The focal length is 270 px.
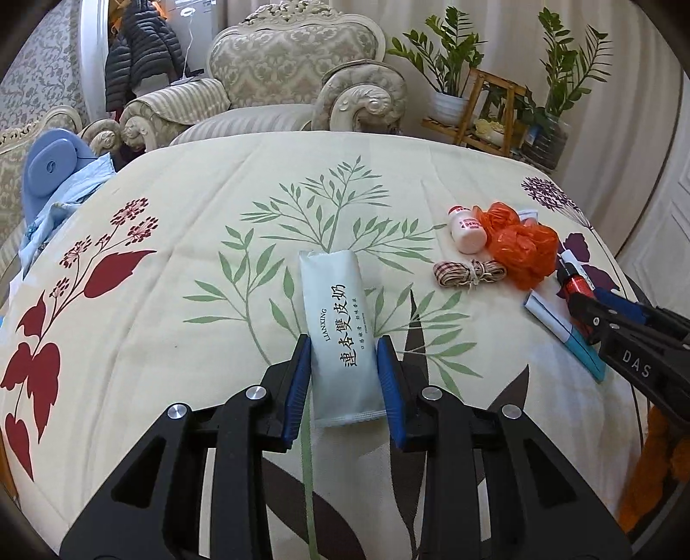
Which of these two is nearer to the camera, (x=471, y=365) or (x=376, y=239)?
(x=471, y=365)

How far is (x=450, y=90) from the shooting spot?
83.4 cm

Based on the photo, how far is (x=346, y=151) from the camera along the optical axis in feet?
1.018

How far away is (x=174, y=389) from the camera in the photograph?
4.42 inches

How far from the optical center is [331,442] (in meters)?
0.104

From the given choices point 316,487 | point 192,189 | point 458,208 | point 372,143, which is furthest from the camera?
point 372,143

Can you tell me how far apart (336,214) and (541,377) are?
7.68 inches

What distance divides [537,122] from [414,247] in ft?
2.977

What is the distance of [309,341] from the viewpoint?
11.5cm

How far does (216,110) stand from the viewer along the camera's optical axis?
114.0 centimetres

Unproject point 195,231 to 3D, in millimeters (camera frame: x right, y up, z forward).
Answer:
(-128, 40, 198)

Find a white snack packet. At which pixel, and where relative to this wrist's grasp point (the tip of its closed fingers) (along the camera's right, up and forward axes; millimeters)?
[340,332], offset (-2, 10, -12)

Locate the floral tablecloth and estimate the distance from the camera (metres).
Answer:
(173, 241), 0.190 metres

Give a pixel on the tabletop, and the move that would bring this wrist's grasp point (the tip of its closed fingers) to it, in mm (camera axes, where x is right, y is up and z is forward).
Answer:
(173, 267), offset (-130, 43, 40)

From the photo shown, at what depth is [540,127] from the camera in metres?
0.630

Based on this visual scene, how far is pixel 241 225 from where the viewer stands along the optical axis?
0.666ft

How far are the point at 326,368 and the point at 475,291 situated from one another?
0.115 m

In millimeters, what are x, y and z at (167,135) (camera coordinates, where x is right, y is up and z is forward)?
(-807, 648, 868)

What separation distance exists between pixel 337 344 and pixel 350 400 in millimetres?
26

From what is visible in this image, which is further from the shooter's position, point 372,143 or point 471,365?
point 372,143
